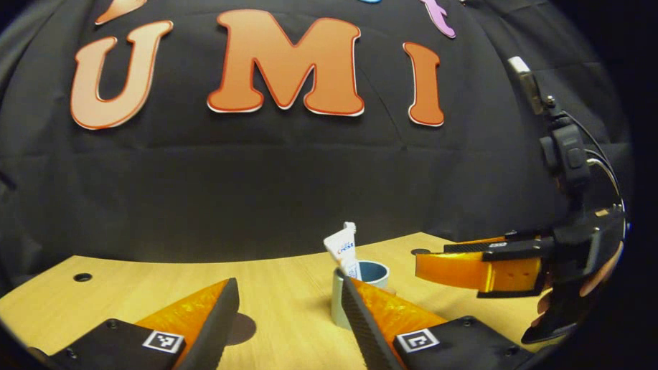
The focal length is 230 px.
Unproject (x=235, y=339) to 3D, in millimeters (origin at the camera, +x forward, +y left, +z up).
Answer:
(243, 125, -259)

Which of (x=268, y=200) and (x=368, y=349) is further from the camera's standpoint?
(x=268, y=200)

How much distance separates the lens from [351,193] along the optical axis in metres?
0.604

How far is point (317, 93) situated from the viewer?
1.703ft

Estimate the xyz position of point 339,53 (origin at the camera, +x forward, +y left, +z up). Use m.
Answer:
(0.516, -0.044, 0.391)

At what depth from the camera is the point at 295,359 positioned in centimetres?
21.6

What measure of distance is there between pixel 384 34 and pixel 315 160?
51.2 cm

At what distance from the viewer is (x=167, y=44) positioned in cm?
34.6

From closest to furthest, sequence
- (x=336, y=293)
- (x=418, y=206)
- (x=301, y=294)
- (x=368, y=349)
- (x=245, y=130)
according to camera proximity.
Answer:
(x=368, y=349) → (x=336, y=293) → (x=301, y=294) → (x=245, y=130) → (x=418, y=206)

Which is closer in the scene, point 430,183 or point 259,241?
point 259,241

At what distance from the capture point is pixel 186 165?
0.434 meters

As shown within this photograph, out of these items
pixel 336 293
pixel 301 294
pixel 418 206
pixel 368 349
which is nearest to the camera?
pixel 368 349

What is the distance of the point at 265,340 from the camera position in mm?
251

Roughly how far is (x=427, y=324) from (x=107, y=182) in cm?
62.9

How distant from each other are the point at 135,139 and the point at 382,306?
22.07 inches

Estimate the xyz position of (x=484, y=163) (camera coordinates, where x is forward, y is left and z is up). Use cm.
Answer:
(83.1, -68.5, 10.2)

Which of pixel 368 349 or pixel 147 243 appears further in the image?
pixel 147 243

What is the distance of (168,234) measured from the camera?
0.440m

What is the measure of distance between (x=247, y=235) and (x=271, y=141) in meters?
0.263

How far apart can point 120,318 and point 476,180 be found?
1178 mm

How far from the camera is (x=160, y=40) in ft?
1.097

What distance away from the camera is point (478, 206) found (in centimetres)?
85.7

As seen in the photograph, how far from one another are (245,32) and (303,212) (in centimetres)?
53.7
